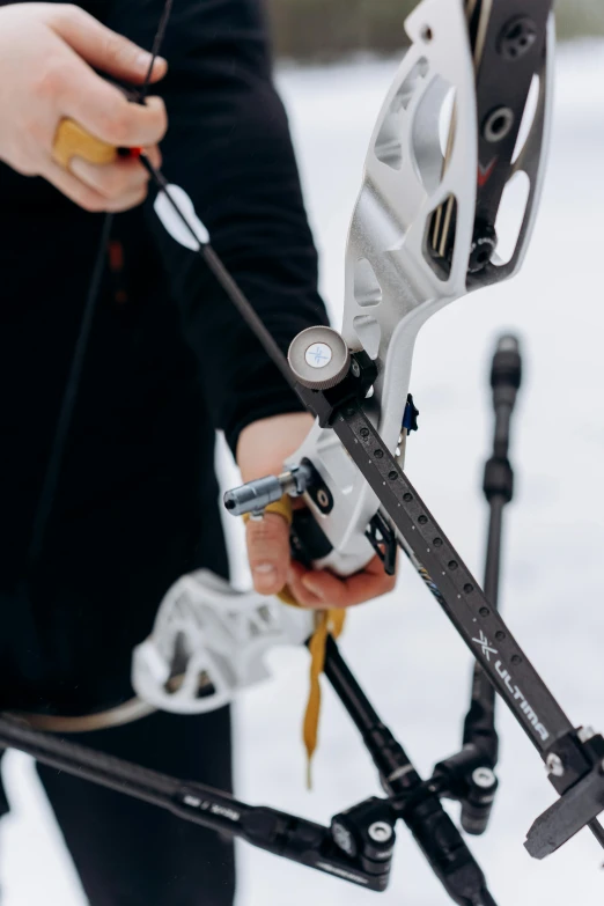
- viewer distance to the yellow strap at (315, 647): 0.838 meters
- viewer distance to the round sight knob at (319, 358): 0.645 meters
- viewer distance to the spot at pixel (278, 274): 0.820 meters
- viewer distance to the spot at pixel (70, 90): 0.743 meters
